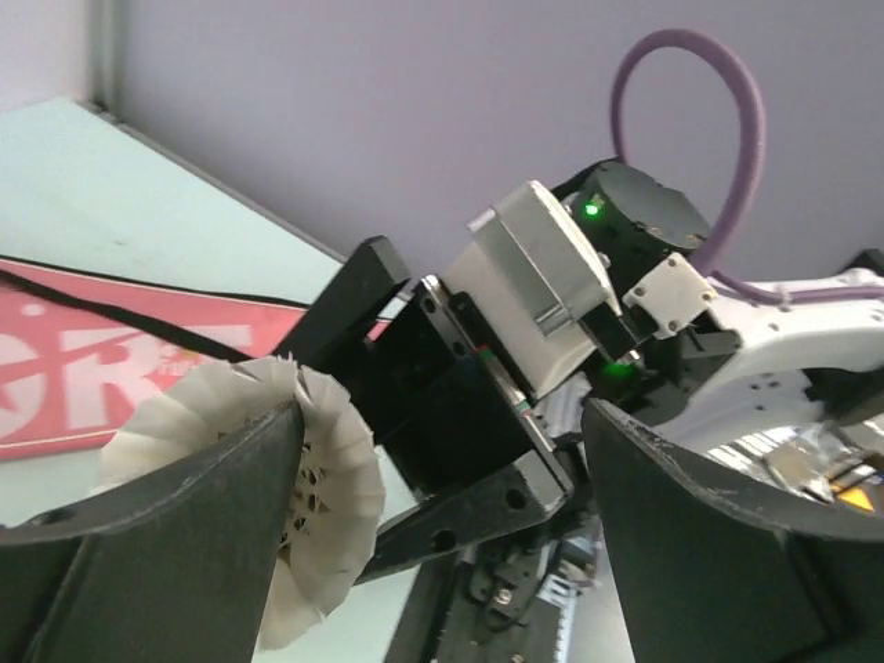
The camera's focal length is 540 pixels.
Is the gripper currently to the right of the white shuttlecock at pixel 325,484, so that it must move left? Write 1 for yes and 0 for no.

1

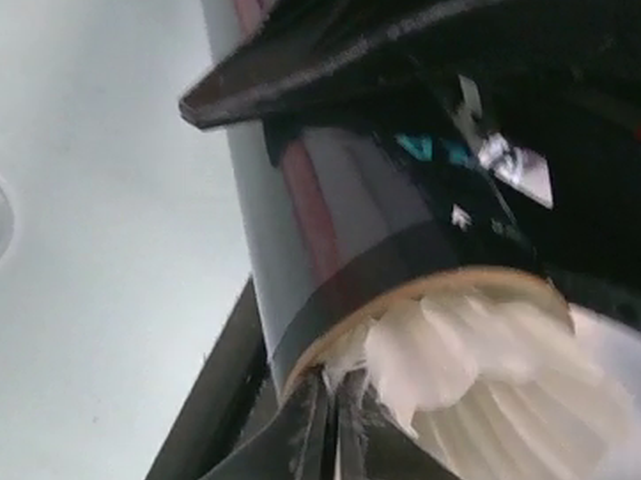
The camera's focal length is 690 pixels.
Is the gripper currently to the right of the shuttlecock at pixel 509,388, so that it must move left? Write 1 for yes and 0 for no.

0

